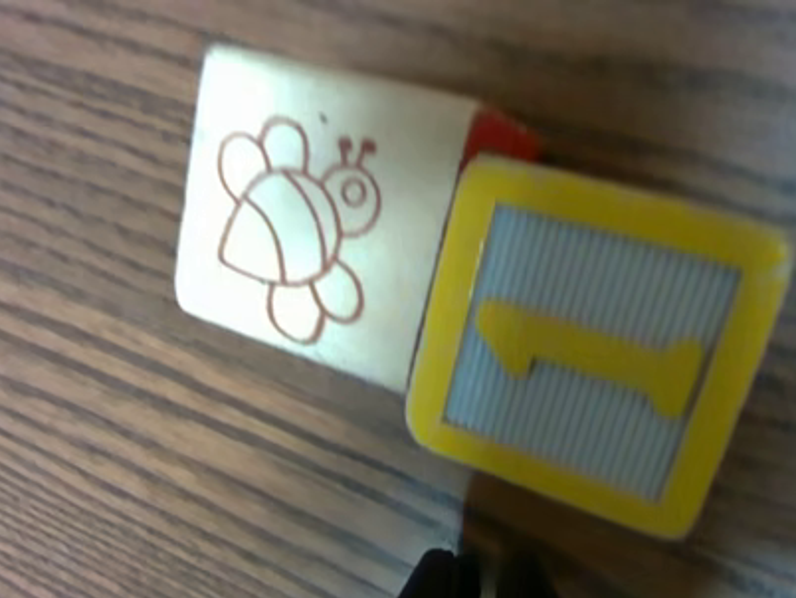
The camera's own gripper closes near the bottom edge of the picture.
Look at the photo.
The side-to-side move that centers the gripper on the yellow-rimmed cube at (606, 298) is 1.4 cm to the right.
